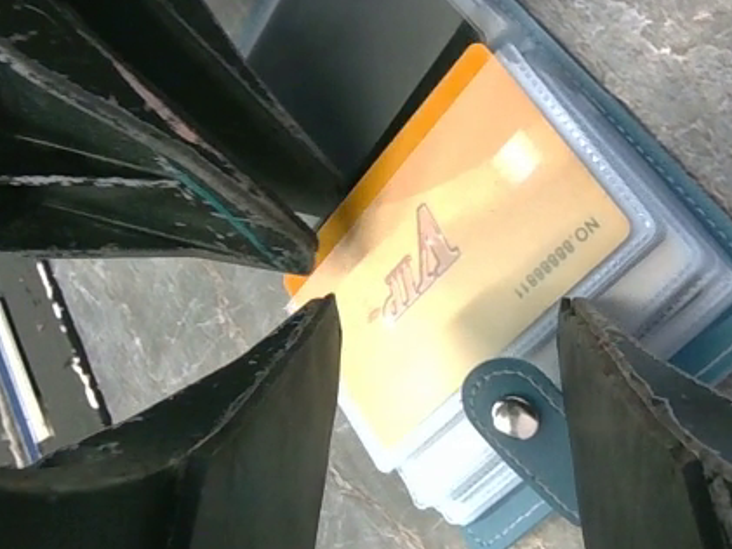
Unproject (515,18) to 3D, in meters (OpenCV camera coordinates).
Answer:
(0.034, -0.058, 0.165)

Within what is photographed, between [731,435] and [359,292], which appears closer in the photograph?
[731,435]

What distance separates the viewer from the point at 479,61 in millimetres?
158

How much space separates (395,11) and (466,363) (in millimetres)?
83

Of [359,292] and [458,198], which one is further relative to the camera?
[359,292]

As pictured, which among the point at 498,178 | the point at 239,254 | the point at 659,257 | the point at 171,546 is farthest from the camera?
the point at 239,254

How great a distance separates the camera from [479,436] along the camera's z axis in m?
0.17

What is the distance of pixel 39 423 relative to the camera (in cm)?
35.7

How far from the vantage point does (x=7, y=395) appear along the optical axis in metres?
0.37

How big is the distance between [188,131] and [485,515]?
0.372ft

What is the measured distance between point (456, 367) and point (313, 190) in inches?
2.29

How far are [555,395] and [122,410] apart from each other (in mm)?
208

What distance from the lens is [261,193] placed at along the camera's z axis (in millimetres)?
170

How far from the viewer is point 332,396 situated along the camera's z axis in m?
0.14

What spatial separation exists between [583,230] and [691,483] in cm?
8.7

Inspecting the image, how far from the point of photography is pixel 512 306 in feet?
0.52

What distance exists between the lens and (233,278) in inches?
9.88

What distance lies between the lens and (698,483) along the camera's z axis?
6.3cm

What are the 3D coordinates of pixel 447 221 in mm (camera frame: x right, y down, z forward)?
(19, -12, 167)

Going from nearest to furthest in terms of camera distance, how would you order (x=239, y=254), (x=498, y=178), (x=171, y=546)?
1. (x=171, y=546)
2. (x=498, y=178)
3. (x=239, y=254)

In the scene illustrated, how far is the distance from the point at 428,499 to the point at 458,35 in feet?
0.36

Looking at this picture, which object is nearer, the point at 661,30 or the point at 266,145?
the point at 661,30

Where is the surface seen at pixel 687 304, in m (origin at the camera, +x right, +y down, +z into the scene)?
(0.062, 0.006, 0.139)
